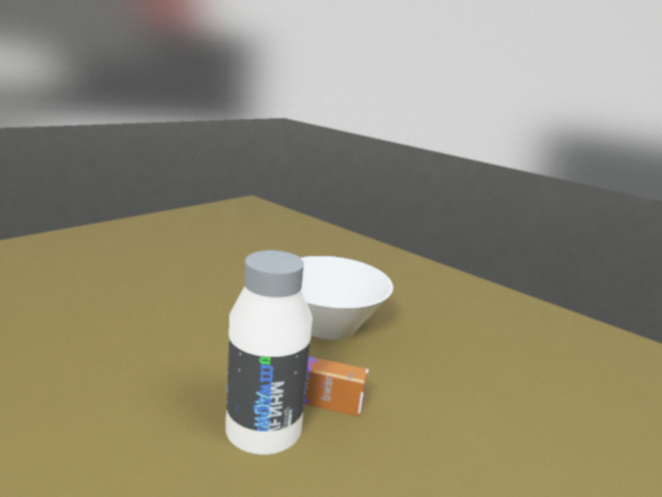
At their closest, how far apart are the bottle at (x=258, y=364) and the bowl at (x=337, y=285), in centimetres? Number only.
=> 6.3
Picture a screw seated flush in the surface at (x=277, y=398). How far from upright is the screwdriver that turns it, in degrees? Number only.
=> 90
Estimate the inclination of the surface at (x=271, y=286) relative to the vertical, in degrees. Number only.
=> 0
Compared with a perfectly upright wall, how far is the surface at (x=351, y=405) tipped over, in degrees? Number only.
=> 0
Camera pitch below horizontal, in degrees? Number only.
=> 21
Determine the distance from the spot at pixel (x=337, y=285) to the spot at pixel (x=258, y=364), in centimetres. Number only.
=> 19.0
